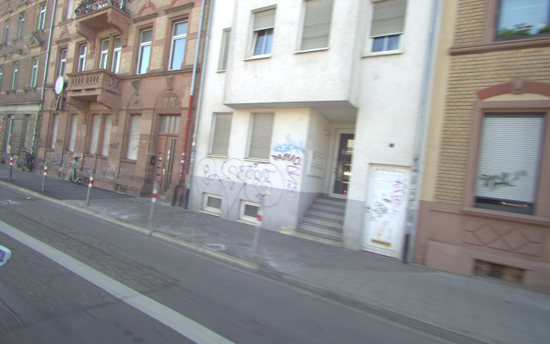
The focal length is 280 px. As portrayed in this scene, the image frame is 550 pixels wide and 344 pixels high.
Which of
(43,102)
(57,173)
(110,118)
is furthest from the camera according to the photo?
(43,102)

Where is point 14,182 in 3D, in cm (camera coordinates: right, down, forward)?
(-1081, 11, 1167)

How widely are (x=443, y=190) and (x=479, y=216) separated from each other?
805 mm

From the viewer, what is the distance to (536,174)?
5490mm

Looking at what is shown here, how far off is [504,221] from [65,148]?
18.5 metres

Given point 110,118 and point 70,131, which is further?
point 70,131

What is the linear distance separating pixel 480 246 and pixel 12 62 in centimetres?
2778

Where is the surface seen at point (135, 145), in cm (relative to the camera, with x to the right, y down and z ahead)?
(-612, -144, 1226)

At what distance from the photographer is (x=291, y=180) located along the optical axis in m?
7.97

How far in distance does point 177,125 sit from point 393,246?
8622mm

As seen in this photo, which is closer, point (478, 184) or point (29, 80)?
point (478, 184)

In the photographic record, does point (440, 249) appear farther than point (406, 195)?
No

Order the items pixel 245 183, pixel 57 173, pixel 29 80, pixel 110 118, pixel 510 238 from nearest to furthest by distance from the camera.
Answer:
pixel 510 238
pixel 245 183
pixel 110 118
pixel 57 173
pixel 29 80

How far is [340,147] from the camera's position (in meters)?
10.3

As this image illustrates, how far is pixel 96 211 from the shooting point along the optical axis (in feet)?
25.9

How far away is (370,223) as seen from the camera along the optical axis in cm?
695

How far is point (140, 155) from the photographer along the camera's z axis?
1158 centimetres

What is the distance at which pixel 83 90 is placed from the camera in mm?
12585

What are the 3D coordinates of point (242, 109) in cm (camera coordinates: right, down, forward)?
(-107, -212, 890)

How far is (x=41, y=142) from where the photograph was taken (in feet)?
53.0

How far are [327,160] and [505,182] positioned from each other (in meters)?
4.66

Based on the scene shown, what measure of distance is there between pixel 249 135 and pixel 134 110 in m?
6.14

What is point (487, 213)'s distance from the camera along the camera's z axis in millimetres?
5594
